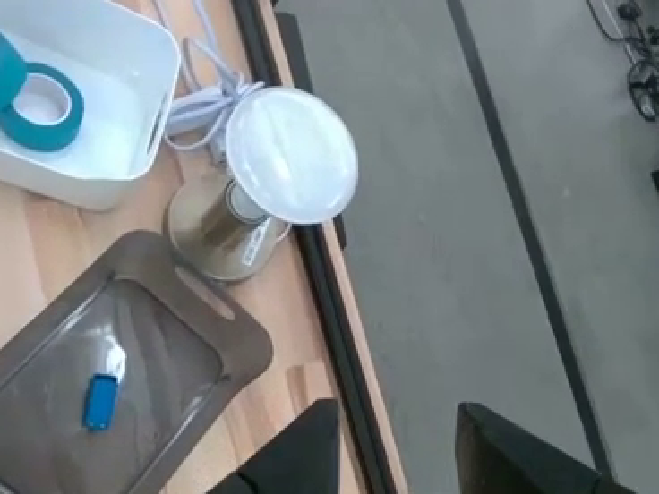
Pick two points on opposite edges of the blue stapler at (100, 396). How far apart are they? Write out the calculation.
Real size ≈ 4.0 cm
Edge pixels: (96, 429), (104, 374)
Size in the image = √((104 - 96)² + (429 - 374)²) = 56 px
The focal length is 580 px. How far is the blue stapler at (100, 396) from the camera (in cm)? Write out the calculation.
Depth = focal length · real size / size in the image = 580 · 4.0 / 56 = 41.4 cm
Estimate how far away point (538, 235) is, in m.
2.166
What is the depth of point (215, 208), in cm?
47.4
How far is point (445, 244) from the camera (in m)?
1.910
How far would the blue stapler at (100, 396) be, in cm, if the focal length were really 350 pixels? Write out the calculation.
Depth = focal length · real size / size in the image = 350 · 4.0 / 56 = 25.0 cm
